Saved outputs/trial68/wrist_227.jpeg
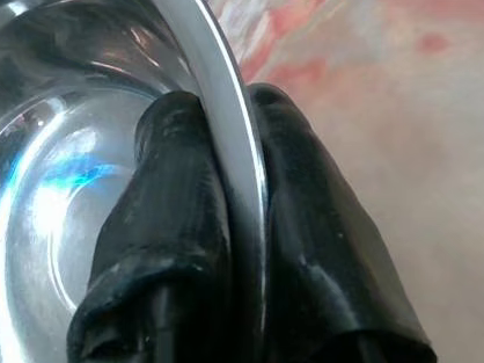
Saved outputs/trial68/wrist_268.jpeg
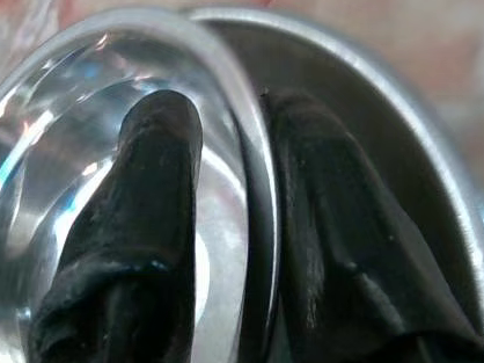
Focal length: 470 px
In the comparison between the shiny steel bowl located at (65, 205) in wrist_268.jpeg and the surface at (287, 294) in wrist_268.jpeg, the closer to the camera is the surface at (287, 294) in wrist_268.jpeg.
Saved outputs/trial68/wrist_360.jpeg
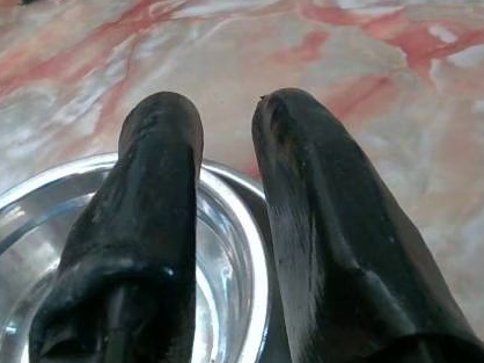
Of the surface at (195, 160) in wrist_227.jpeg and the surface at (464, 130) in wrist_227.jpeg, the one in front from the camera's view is the surface at (195, 160) in wrist_227.jpeg.
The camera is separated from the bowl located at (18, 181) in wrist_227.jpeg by 151 mm.
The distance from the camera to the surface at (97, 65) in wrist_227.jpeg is 130 mm.
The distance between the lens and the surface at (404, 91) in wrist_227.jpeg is 185 mm.
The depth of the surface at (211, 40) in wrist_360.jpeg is 381 mm.
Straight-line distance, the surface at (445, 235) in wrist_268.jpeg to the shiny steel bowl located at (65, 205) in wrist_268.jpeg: 128 mm.
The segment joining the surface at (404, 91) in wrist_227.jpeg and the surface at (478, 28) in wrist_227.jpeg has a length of 33 mm.
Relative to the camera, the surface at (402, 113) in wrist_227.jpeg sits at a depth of 180 mm.
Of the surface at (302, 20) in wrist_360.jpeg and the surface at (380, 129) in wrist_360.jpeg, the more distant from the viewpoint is the surface at (302, 20) in wrist_360.jpeg.
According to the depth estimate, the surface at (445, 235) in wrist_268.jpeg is 108 mm from the camera.
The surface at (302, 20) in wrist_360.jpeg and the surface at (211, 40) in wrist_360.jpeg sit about 75 mm from each other.
